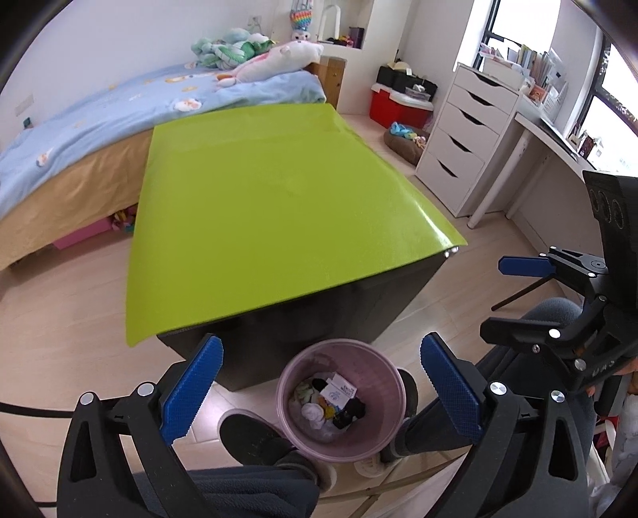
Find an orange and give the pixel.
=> not in view
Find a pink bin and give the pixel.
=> (x=388, y=428)
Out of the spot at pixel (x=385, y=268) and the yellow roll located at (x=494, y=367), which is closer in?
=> not visible
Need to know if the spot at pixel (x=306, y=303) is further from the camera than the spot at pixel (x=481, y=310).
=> no
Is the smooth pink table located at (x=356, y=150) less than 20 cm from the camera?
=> not in view
